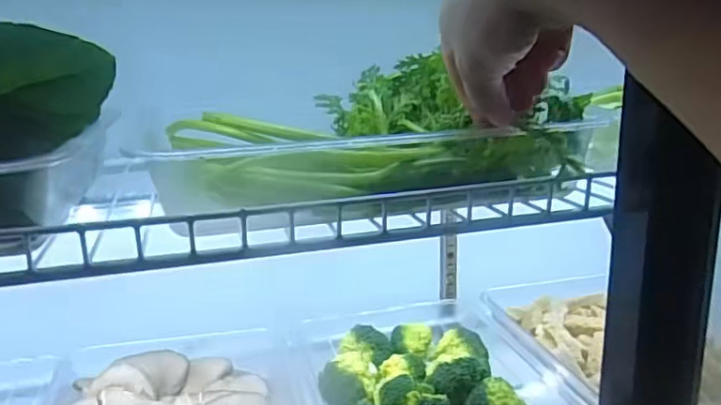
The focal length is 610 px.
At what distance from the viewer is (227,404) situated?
20.05 inches

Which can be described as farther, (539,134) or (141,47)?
(141,47)

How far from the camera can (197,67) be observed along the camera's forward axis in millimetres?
847

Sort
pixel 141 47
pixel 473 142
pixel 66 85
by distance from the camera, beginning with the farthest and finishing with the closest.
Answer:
1. pixel 141 47
2. pixel 473 142
3. pixel 66 85

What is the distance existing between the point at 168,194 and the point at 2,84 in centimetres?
11.2

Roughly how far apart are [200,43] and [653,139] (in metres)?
0.670

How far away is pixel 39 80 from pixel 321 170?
165mm

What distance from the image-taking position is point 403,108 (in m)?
0.487

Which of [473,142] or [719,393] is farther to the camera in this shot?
[719,393]

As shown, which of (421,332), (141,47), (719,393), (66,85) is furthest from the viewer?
(141,47)

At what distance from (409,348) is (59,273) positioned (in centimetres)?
37.4

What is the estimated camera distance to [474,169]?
38.9 cm

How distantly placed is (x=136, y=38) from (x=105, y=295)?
1.115 ft

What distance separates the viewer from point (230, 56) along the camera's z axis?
0.849m

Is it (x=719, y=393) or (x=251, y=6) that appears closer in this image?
(x=719, y=393)

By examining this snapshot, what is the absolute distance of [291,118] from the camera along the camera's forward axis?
0.882 metres

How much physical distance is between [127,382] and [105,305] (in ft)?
0.863

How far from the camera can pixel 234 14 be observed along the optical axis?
0.841m

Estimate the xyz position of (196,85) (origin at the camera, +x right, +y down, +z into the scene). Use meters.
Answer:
(-0.228, -0.162, 0.846)

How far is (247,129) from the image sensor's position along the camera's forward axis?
428 mm

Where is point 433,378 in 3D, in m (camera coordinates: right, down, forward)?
(0.065, 0.157, 0.544)

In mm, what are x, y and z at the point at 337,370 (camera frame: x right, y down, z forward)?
(-21, 154, 556)

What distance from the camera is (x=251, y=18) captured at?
0.839 m
